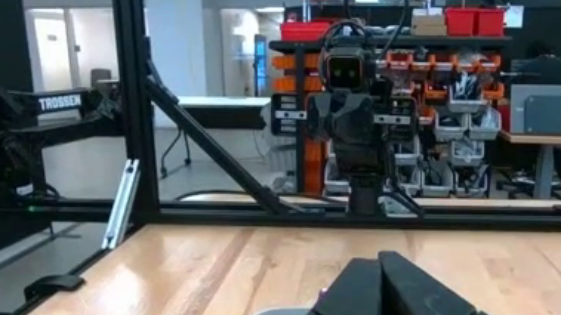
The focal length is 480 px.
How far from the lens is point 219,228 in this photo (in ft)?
2.56

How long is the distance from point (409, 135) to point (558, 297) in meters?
0.25

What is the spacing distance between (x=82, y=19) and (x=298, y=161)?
3.25m

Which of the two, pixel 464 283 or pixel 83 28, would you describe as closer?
pixel 464 283

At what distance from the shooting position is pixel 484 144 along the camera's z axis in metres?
2.22

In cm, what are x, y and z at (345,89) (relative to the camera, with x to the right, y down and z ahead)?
(8.2, -8.4, 60.2)

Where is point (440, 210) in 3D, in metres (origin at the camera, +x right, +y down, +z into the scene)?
(0.268, 0.089, 0.783)

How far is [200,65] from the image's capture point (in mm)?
5038

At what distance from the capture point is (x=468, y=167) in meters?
2.25

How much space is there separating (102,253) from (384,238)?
402 mm

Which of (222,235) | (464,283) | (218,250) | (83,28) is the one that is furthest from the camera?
(83,28)

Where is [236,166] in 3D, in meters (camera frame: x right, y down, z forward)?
(-0.068, 0.015, 0.777)

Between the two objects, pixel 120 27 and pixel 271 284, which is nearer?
pixel 271 284

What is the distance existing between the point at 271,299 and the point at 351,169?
0.28m

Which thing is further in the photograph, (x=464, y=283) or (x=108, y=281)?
(x=108, y=281)

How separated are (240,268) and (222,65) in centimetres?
458.7

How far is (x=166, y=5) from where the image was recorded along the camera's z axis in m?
5.06

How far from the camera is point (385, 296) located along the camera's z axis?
84mm

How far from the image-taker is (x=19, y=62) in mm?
3081

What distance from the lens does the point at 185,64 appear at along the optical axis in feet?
16.58

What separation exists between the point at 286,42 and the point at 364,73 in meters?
2.21

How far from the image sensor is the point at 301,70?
2667mm

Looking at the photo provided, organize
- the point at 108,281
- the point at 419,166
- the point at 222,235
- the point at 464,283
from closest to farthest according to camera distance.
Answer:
the point at 464,283
the point at 108,281
the point at 222,235
the point at 419,166
